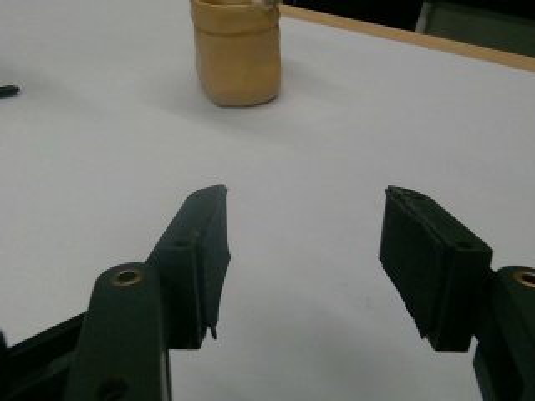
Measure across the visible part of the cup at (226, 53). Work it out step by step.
True span ≈ 6.5 cm
Opposite edges: (196, 53), (280, 53)
Apparent span = 280 - 196 = 84 px
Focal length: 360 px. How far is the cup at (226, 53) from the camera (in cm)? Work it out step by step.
Distance = focal length × true span / apparent span = 360 × 6.5 / 84 = 27.9 cm
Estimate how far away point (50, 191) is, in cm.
23.3
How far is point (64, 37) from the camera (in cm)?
39.9
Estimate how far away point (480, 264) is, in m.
0.072
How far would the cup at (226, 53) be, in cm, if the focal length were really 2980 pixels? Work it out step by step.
Distance = focal length × true span / apparent span = 2980 × 6.5 / 84 = 230.6 cm
